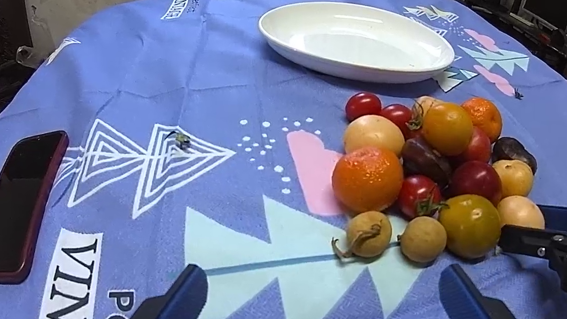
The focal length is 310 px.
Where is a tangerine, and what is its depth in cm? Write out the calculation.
Position in the image: (368, 177)
Edges: (331, 183), (402, 176)
Apparent size = √((402 − 331)² + (183 − 176)²) = 71 px
Physical size ≈ 4.5 cm
Distance from the camera = focal length × physical size / apparent size = 310 × 4.5 / 71 = 19.6 cm
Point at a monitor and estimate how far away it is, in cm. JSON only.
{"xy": [549, 3], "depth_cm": 119.4}
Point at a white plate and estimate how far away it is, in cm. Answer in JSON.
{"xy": [348, 41], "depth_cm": 39.8}
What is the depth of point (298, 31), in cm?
39.9
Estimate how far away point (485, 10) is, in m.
1.327
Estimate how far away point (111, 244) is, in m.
0.158
